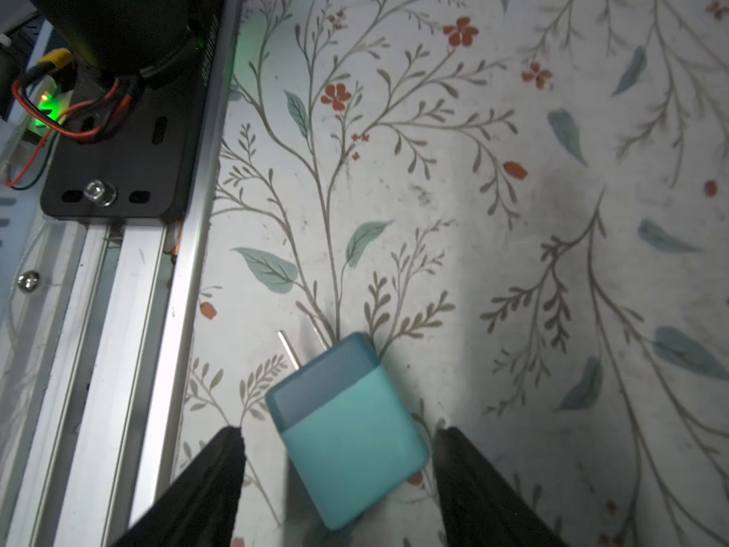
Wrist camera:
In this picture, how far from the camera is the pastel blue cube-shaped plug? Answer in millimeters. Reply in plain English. Looks like 98 mm.
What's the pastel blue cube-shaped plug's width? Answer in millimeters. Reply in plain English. 40 mm wide.
